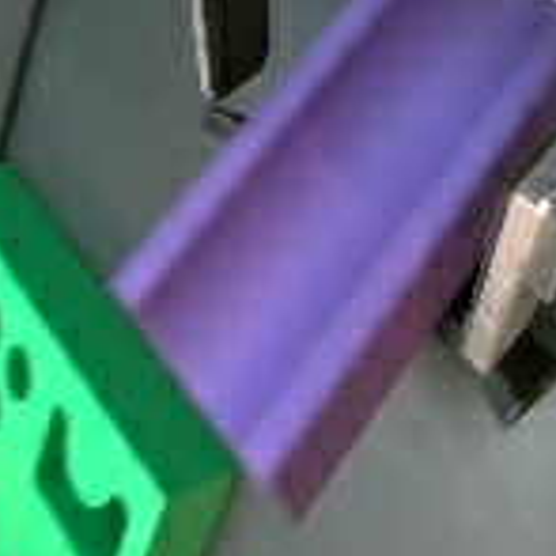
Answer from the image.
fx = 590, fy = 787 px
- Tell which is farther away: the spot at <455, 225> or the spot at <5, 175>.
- The spot at <5, 175> sits farther back.
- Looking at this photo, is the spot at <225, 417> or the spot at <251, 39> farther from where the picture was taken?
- The spot at <251, 39> lies farther out.
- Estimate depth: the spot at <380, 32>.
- 6.8 inches, roughly.
